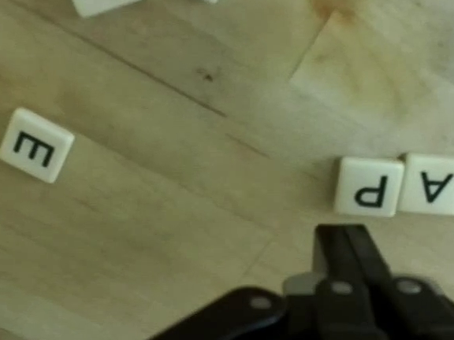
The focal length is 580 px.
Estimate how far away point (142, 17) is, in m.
0.16
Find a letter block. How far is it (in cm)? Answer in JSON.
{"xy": [38, 142], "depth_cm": 17.5}
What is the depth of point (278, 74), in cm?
16.3
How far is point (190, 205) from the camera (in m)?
0.19
